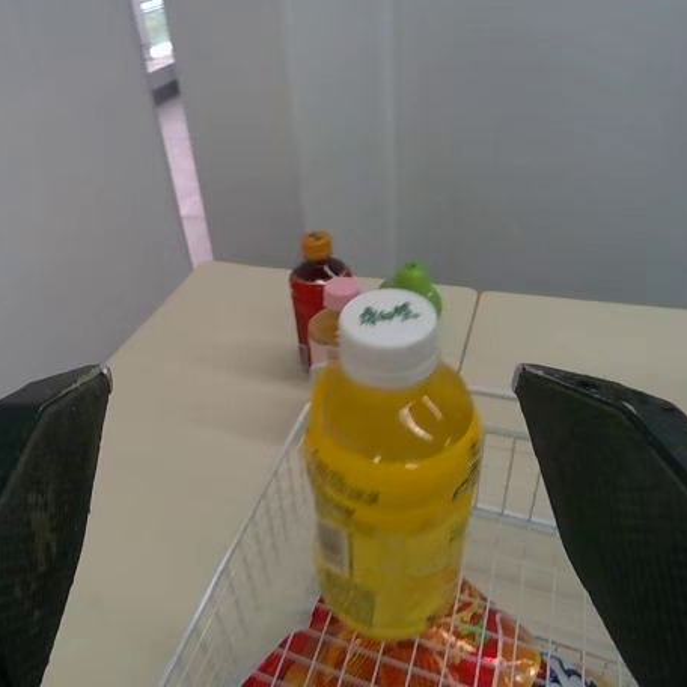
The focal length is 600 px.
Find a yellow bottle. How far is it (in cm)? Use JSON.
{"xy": [392, 446], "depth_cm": 17.0}
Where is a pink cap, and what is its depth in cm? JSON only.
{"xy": [339, 288], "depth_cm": 48.0}
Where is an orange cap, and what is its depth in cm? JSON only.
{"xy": [315, 243], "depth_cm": 54.4}
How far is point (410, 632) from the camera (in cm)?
22.7
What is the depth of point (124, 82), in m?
0.835
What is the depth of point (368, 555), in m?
0.192
